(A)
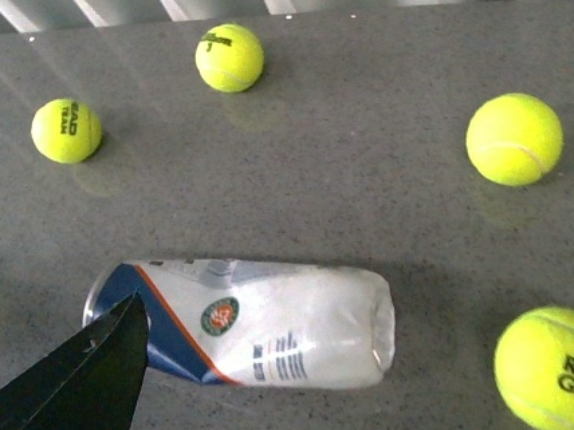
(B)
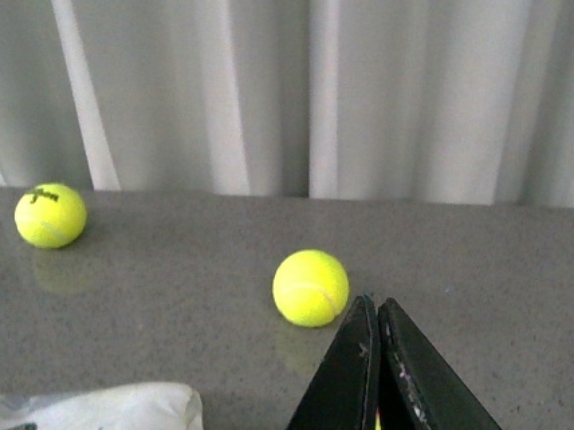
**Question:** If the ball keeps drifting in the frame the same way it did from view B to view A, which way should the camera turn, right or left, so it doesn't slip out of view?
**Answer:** Right

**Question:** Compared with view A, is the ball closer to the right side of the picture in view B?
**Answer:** No

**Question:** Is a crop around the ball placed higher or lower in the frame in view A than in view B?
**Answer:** Higher

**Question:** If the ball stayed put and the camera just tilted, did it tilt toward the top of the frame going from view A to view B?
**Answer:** Yes

